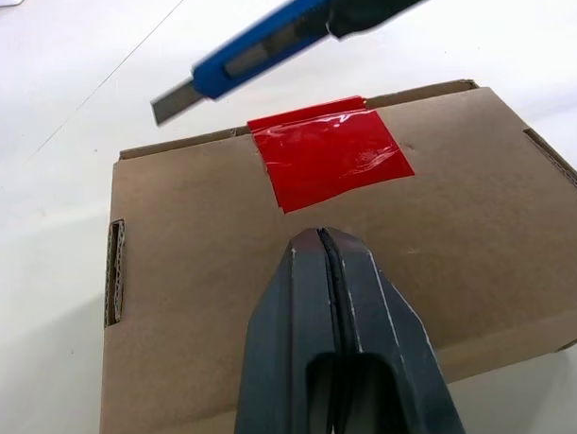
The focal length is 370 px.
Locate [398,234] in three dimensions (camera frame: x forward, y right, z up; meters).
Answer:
(0.112, 0.033, -0.005)

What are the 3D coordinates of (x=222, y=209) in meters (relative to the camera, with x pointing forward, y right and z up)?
(0.123, -0.022, 0.002)

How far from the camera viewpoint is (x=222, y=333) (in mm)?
94

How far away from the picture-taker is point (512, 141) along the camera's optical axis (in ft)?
0.436

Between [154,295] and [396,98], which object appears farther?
[396,98]

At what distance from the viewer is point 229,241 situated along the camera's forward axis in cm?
11.4

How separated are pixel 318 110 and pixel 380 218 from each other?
0.207ft

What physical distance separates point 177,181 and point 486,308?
0.106 m

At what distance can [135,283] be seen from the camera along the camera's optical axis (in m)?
0.108

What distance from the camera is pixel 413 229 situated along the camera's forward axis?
0.112 metres

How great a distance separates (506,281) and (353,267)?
0.178 feet

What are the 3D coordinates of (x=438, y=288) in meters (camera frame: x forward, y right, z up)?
(0.098, 0.040, -0.019)

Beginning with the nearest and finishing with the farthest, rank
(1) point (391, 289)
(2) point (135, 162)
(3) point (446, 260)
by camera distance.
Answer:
(1) point (391, 289)
(3) point (446, 260)
(2) point (135, 162)

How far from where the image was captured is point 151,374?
0.293 ft

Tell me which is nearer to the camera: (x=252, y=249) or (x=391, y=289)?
(x=391, y=289)

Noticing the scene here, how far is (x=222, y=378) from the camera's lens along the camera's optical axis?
8.7 centimetres

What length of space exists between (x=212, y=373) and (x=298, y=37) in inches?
4.43

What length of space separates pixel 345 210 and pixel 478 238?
0.132 ft

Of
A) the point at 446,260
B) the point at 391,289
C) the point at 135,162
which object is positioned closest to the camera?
the point at 391,289

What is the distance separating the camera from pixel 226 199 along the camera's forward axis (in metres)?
0.126

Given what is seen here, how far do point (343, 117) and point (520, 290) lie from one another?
0.091 m

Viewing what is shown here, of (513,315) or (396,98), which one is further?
(396,98)

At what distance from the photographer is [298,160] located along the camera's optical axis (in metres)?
0.138
